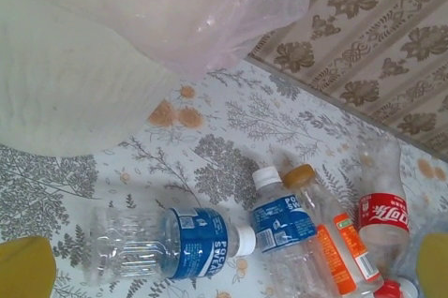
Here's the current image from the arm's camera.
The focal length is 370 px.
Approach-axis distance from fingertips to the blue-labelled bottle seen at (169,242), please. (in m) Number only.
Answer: 0.182
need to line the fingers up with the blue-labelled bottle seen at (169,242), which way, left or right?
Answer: left
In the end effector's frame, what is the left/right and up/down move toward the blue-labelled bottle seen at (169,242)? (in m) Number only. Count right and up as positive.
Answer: -0.057, -0.176
